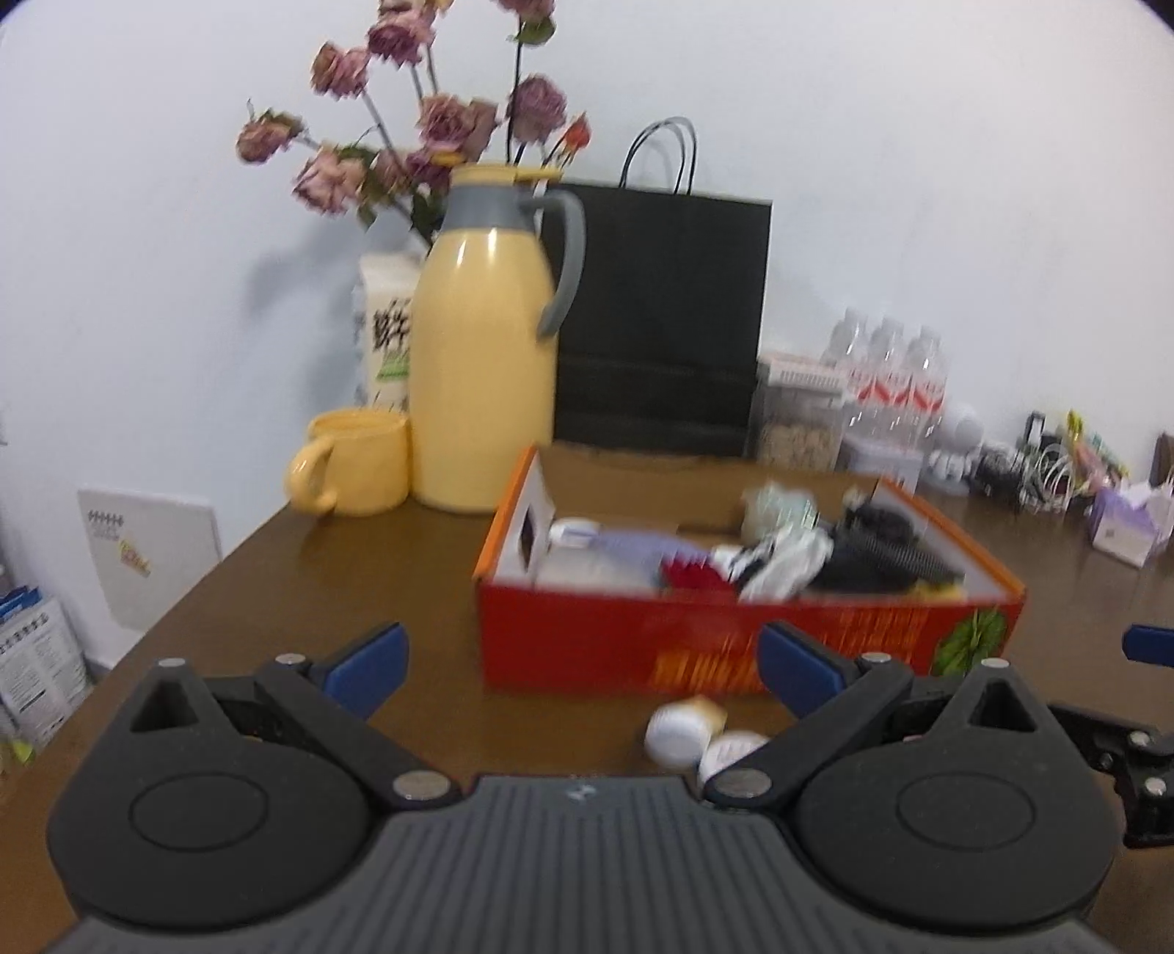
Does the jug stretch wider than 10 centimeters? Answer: yes
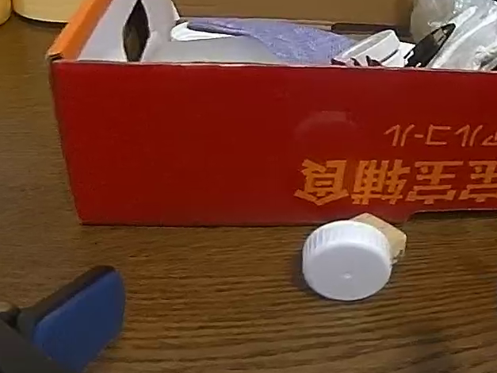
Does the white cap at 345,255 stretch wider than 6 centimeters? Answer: no
